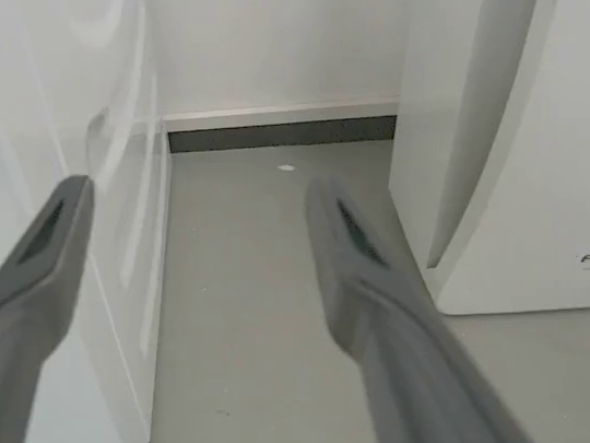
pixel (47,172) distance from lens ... 26 cm.
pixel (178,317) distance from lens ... 62 cm.
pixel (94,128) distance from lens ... 35 cm.
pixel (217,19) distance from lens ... 71 cm.
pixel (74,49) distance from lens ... 32 cm.
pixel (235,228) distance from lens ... 73 cm.
